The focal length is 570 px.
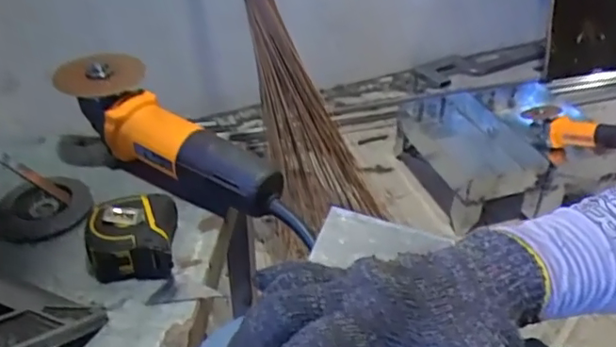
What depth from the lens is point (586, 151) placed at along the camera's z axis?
1417 millimetres

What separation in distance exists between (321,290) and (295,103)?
0.952 metres

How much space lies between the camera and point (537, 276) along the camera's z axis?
1.067 feet

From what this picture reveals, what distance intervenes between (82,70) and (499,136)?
1.205m

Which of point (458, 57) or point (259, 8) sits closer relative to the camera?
point (259, 8)

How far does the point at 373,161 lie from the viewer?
1.599 meters

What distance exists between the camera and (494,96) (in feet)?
5.317

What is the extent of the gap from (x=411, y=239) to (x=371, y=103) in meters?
1.464

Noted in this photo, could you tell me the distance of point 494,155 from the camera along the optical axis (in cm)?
152.6

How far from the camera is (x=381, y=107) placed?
1.845 metres

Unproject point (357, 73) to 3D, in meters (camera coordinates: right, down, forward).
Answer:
(0.164, -0.333, 1.895)

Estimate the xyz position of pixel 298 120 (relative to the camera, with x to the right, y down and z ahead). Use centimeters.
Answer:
(-2.2, -11.8, 127.0)

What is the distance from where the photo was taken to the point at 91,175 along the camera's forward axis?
624mm

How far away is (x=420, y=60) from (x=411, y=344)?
71.92 inches

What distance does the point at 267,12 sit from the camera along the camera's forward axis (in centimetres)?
128.6

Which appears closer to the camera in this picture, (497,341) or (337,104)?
(497,341)

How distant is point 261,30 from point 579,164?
80.4 cm

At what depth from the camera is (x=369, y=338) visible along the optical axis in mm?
285

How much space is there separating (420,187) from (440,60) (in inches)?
29.49

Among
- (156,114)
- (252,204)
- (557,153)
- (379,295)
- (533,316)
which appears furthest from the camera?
(557,153)

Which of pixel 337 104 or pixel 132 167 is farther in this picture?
pixel 337 104

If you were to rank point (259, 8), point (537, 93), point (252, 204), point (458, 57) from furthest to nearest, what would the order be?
point (458, 57)
point (537, 93)
point (259, 8)
point (252, 204)

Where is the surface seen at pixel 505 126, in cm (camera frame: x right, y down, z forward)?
(55.4, -13.1, 160.3)
